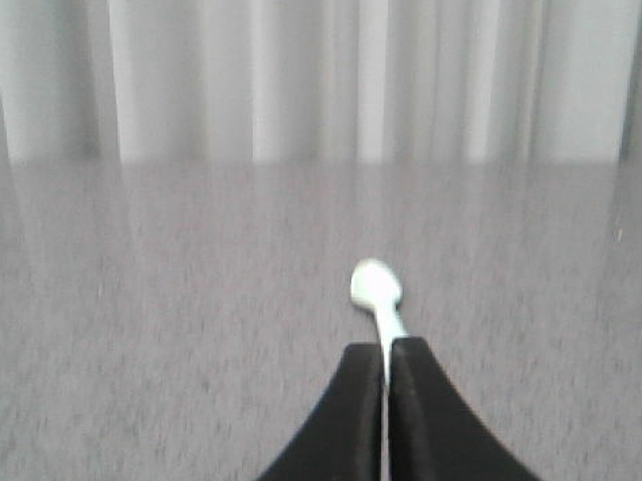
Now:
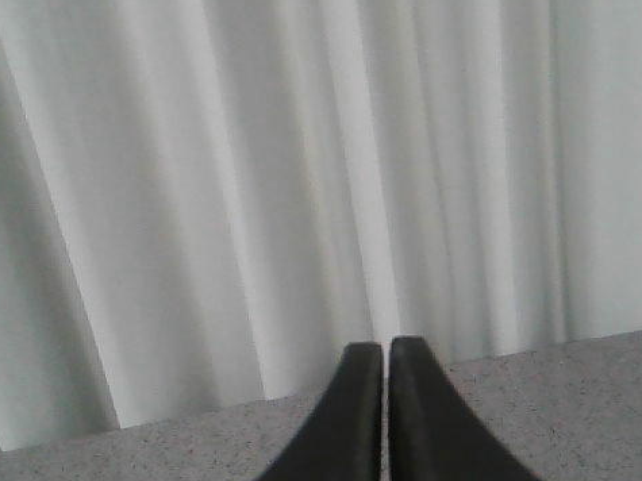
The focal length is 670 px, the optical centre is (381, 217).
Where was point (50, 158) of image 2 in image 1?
out of view
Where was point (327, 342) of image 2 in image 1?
[317, 122]
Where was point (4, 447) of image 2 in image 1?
[12, 152]
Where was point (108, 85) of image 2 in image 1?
out of view
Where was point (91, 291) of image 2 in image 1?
[115, 18]
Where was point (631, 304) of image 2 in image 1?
[592, 136]
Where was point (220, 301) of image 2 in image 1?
[226, 73]
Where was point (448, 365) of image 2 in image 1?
[421, 163]
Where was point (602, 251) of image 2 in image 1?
[574, 83]
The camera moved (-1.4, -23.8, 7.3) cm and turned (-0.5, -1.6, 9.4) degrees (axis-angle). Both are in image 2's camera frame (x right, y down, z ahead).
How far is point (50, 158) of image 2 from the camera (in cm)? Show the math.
In image 1: out of view, so can't triangulate
Depth: about 59.6 cm
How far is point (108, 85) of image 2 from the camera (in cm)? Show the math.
In image 1: out of view, so can't triangulate
Depth: about 61.7 cm
